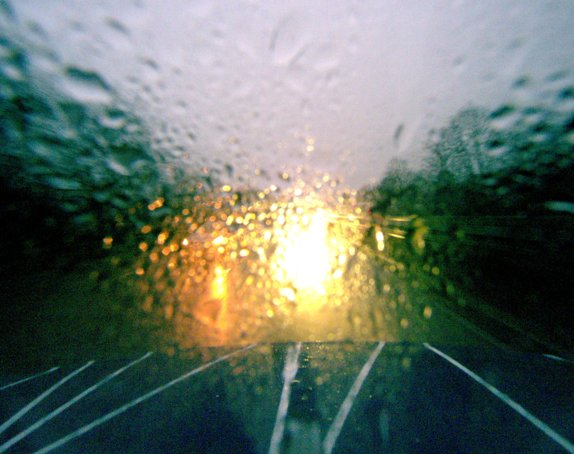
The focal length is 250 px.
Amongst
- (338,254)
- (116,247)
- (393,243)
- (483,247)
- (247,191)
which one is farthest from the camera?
(247,191)

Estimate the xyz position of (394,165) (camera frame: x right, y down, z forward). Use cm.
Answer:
(2699, -1530, 5994)

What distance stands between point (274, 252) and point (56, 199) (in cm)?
1389

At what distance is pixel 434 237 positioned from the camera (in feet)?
25.4

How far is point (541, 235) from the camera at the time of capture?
3769mm

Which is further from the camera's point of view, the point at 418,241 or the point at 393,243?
the point at 393,243

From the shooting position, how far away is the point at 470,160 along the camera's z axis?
31.6 metres

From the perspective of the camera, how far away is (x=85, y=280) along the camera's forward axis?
795cm

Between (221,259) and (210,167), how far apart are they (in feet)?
96.4

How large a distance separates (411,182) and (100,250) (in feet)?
199

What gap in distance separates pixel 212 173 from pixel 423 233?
34.1 meters

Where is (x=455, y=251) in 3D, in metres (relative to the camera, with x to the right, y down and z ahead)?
(4.13, 0.59, 5.85)

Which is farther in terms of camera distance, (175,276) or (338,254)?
(338,254)

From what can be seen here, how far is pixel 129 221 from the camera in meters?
21.1

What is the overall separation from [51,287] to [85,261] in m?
5.07

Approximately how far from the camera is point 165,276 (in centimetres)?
783

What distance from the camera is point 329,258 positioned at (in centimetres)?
925

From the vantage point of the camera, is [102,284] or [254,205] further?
[254,205]

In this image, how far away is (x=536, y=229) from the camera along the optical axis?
12.7 ft

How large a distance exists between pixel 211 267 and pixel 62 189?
13.4 metres

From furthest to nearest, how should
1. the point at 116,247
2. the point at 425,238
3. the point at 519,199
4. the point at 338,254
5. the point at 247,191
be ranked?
the point at 247,191 → the point at 519,199 → the point at 116,247 → the point at 338,254 → the point at 425,238

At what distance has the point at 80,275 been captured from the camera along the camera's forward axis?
28.7 ft

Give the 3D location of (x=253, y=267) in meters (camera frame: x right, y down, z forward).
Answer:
(-1.10, 1.35, 8.55)
